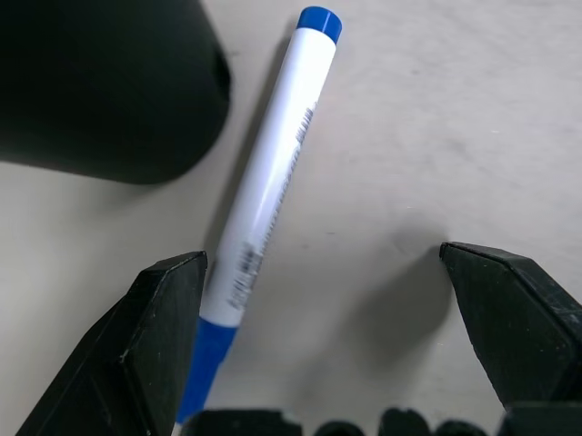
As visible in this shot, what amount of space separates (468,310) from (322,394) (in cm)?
4.9

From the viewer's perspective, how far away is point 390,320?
0.104 meters

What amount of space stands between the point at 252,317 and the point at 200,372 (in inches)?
0.84

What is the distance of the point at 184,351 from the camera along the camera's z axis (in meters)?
0.082

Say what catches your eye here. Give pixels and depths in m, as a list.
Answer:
- marker (270, 203): 0.104 m

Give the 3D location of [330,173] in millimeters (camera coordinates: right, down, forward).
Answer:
(12, -14, 109)

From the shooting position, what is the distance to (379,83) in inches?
4.28

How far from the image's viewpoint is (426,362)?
102 millimetres

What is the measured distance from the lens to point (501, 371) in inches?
3.09

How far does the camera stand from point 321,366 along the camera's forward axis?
106 millimetres

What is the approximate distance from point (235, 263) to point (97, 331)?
4.5cm

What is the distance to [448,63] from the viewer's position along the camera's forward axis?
0.350 feet

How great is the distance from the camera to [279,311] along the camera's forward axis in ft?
0.356

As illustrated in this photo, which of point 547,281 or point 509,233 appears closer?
point 547,281

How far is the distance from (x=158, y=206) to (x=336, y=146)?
60mm

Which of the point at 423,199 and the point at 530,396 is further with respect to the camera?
the point at 423,199

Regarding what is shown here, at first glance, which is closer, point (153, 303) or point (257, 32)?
point (153, 303)

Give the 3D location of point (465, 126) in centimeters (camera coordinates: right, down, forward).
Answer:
(5.1, -2.7, 10.5)
